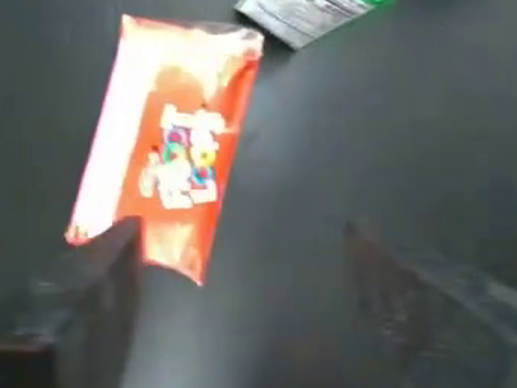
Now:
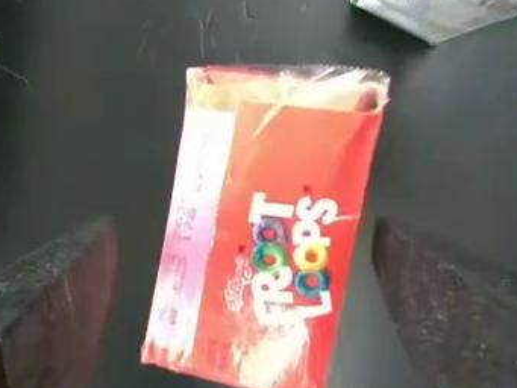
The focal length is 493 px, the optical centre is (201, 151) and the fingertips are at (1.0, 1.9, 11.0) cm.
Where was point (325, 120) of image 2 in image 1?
[221, 58]
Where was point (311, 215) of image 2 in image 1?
[206, 125]
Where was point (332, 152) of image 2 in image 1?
[224, 80]
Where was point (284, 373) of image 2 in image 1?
[177, 245]
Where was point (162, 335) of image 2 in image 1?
[89, 216]
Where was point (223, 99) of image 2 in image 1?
[150, 39]
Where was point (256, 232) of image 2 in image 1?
[166, 135]
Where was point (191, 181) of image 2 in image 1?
[122, 93]
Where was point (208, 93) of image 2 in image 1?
[138, 34]
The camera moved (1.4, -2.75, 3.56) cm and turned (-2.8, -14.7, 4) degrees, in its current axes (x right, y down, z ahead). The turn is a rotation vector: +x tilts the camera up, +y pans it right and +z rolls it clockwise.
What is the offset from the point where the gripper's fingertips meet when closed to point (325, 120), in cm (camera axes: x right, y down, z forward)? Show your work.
Match in image 1: (221, 58)
Lens distortion: small
Without the rotation = (221, 58) rotated by (2.8, 14.7, -4) degrees = (345, 22)
Shift in y = 22 - 120 = -98 px
Pixels from centre = 22 - 151 = -129 px
Depth = (focal length · move down - pixels from centre · move ahead) / shift = (493 · (-2.75) - (-129) · 3.56) / (-98) = (-1355.75 - (-459.24)) / (-98) = -896.51 / (-98) = 9.1 cm
Right of the camera = (x - centre x) · depth / focal length = (325 - 201) · 9.1 / 493 = 2.3 cm
Down from the camera = (y - centre y) · depth / focal length = (120 - 151) · 9.1 / 493 = -0.6 cm
From the fingertips = (right, down, depth) - fingertips = (2.3, -0.6, 9.1) - (1.0, 1.9, 11.0) = (1.3, -2.5, -1.9) cm
Between the fingers? no
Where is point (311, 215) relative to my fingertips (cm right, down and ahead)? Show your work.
Match in image 1: (206, 125)
Lens distortion: small
Without the rotation = (206, 125) rotated by (2.8, 14.7, -4) degrees = (333, 94)
Shift in y = 94 - 215 = -121 px
Pixels from centre = 94 - 151 = -57 px
Depth = (focal length · move down - pixels from centre · move ahead) / shift = (493 · (-2.75) - (-57) · 3.56) / (-121) = (-1355.75 - (-202.92)) / (-121) = -1152.83 / (-121) = 9.5 cm
Right of the camera = (x - centre x) · depth / focal length = (311 - 201) · 9.5 / 493 = 2.1 cm
Down from the camera = (y - centre y) · depth / focal length = (215 - 151) · 9.5 / 493 = 1.2 cm
From the fingertips = (right, down, depth) - fingertips = (2.1, 1.2, 9.5) - (1.0, 1.9, 11.0) = (1.1, -0.7, -1.5) cm
Between the fingers? maybe
